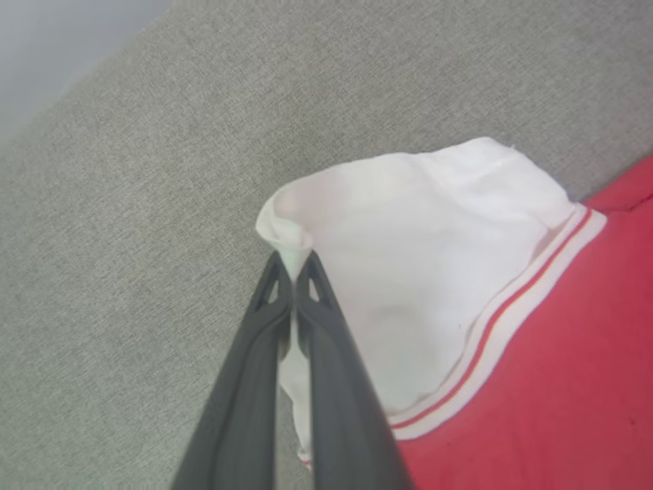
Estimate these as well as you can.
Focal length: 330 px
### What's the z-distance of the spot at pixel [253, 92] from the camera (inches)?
7.0 inches

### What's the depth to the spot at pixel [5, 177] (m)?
0.189 meters

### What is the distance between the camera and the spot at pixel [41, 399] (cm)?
16.9 centimeters

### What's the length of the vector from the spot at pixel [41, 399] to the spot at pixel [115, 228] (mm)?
102 millimeters

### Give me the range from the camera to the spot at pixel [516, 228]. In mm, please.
161 millimeters

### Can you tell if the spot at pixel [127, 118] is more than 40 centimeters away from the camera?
no

